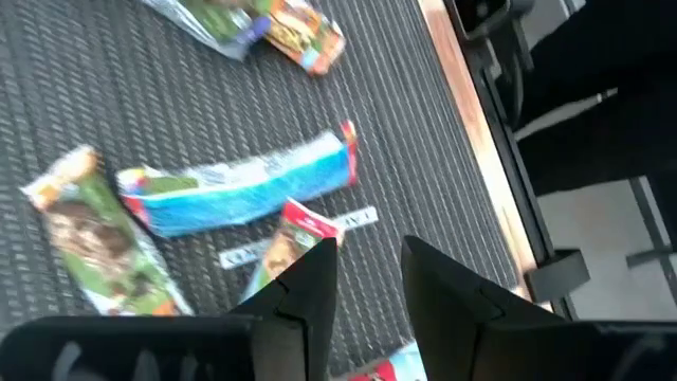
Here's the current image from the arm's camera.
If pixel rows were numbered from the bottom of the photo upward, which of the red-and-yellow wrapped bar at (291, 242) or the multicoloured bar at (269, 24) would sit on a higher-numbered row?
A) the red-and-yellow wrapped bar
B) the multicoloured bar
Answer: B
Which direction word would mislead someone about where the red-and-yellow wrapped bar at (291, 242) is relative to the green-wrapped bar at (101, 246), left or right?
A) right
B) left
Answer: B
